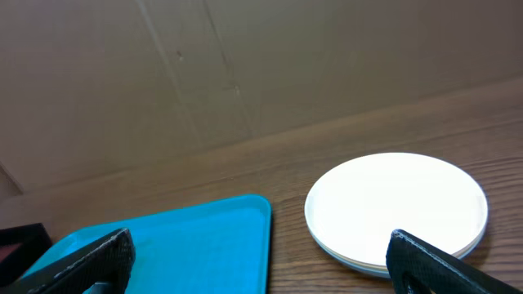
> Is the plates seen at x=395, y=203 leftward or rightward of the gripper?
right
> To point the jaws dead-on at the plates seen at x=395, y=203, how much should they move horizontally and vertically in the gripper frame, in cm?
right by 16.5 and down by 12.6
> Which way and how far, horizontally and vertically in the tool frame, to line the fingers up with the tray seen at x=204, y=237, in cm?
left by 8.1 and down by 21.0
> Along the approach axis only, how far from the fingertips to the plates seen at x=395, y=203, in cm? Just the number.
19.2
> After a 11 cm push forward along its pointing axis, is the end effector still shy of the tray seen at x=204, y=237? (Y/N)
Y
